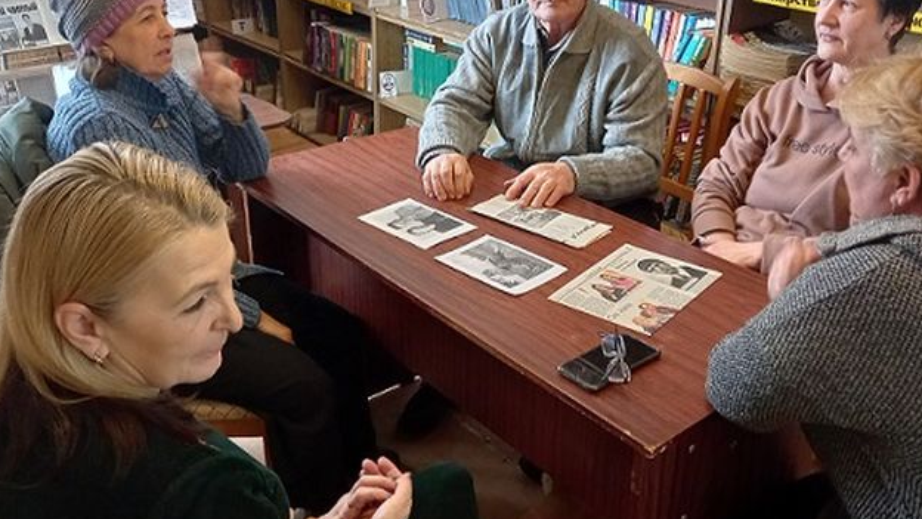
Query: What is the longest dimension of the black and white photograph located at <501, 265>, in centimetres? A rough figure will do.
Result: 25
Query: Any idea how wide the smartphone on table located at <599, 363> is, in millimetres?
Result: 66
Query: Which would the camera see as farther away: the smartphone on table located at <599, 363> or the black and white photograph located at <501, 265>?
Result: black and white photograph
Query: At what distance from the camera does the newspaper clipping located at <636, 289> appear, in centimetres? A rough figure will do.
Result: 221
